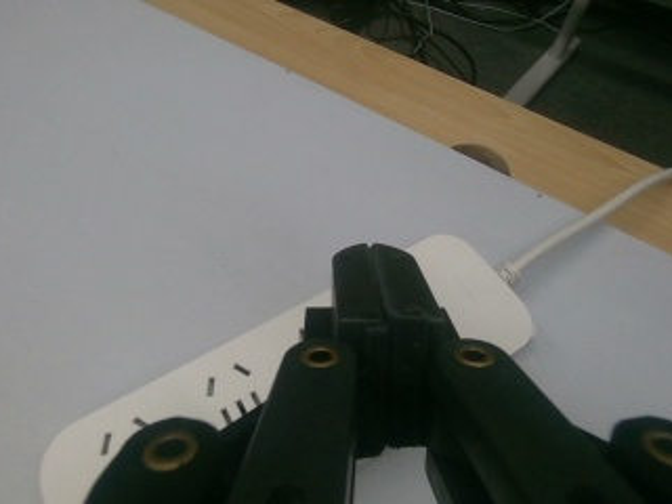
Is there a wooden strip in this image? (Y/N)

Y

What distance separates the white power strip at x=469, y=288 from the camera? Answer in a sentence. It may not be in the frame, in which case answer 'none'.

The white power strip at x=469, y=288 appears at a camera distance of 21.3 cm.

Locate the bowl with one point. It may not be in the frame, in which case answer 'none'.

none

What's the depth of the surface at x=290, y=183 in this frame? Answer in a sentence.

Judging by eye, the surface at x=290, y=183 is 28.2 cm from the camera.

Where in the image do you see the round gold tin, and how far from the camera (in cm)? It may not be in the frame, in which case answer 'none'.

none

